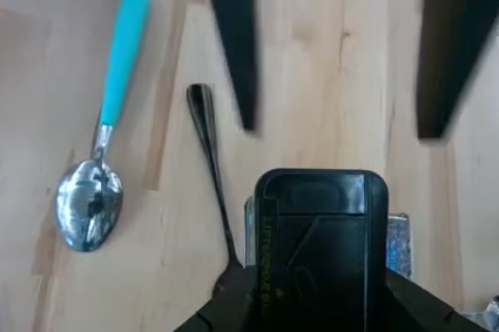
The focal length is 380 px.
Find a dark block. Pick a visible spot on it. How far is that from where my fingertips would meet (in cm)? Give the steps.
Where the fingertips would meet: at (309, 280), depth ≈ 11.0 cm
Dark block: at (318, 269), depth ≈ 8.3 cm
Forward = object depth − fingertip depth = 8.3 − 11.0 = -2.7 cm
Right of the fingertips ≈ 0.0 cm
Down from the fingertips ≈ -0.7 cm
Distance = √(forward² + right² + down²) = √((-2.7)² + 0.0² + (-0.7)²) = 2.8 cm
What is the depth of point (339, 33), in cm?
33.3
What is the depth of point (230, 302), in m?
0.08
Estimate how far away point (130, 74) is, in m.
0.27
